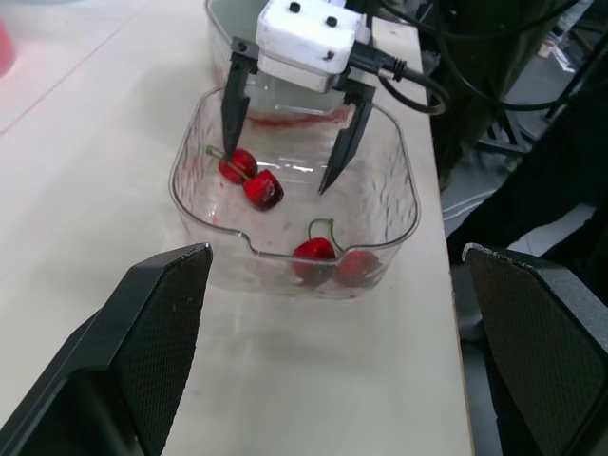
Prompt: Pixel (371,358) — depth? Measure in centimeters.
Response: I'd estimate 24.1 centimeters.

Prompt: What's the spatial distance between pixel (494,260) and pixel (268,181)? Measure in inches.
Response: About 9.0 inches apart.

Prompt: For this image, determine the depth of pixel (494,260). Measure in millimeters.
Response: Maybe 86 millimeters.

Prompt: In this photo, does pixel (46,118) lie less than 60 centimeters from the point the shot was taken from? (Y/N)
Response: Y.

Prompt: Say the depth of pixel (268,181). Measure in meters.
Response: Its depth is about 0.297 meters.

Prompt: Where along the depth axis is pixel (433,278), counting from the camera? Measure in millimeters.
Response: Estimated at 290 millimeters.

